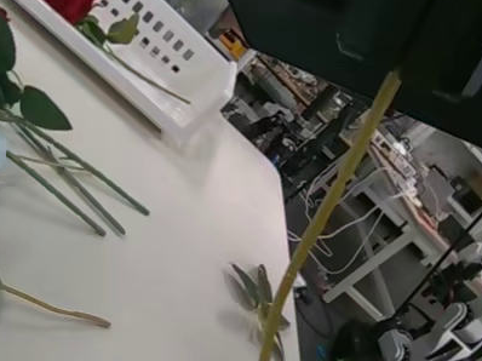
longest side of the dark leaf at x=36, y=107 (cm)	4.8
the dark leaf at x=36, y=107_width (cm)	2.7
